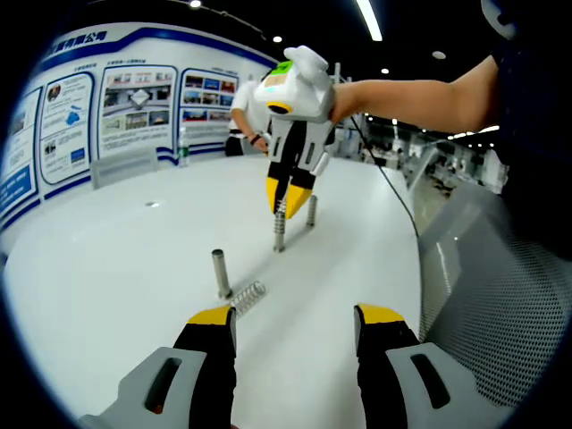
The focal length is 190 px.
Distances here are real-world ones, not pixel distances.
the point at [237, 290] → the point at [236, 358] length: 8.4 cm
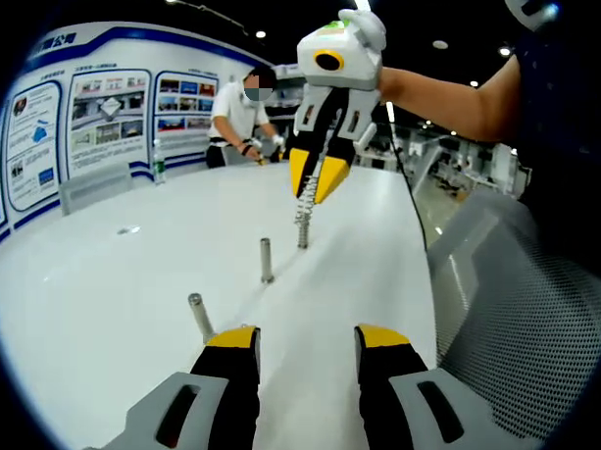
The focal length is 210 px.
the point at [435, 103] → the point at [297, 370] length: 35.8 cm
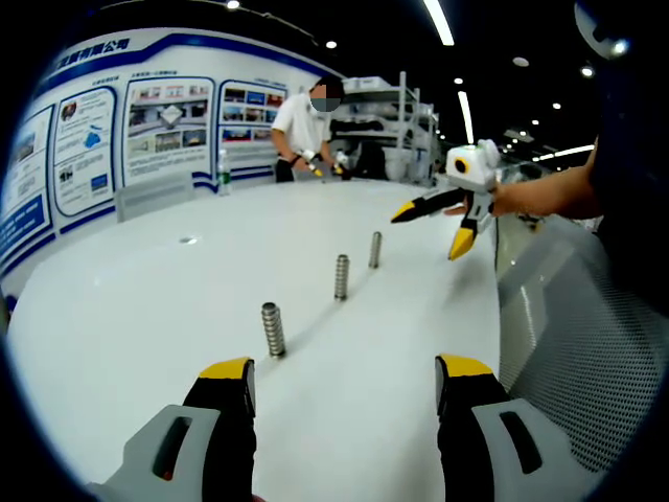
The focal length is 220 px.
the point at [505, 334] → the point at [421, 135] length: 321.1 cm
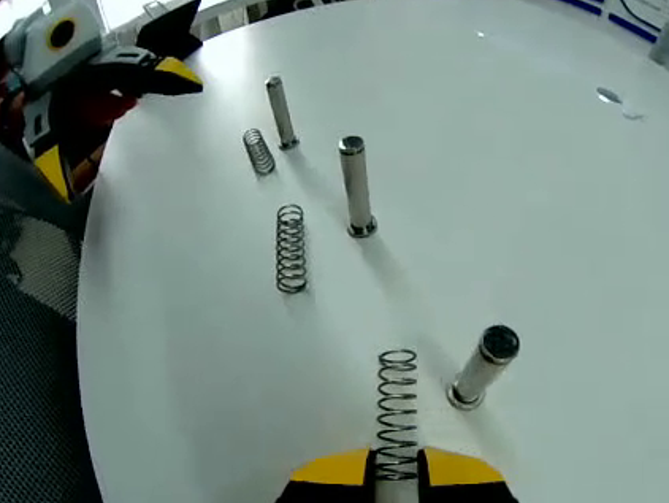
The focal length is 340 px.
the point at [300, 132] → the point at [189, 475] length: 24.7 cm
